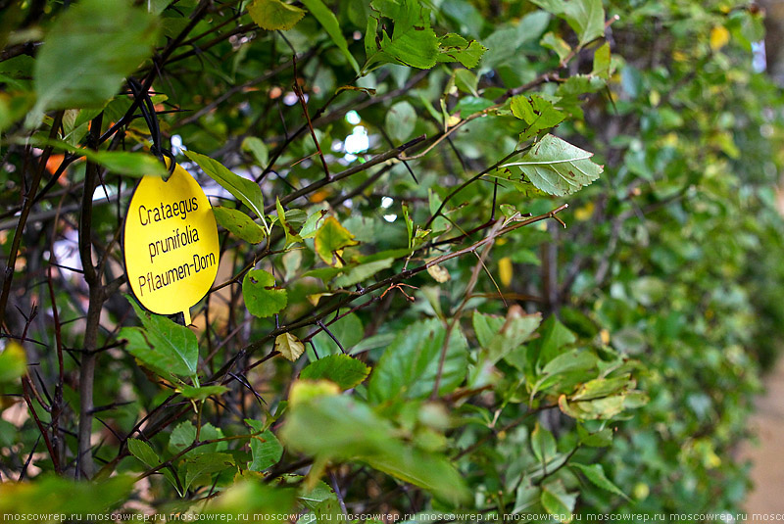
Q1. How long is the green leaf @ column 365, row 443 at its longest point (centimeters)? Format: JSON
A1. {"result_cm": 6.5}

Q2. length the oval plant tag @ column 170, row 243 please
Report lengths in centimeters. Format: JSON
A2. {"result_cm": 8.0}

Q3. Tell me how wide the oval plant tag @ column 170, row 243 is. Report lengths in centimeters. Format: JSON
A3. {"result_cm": 5.1}

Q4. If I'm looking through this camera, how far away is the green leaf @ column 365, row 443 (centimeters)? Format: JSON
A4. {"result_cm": 24.7}

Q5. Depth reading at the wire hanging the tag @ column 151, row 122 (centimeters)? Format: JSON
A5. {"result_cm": 37.2}

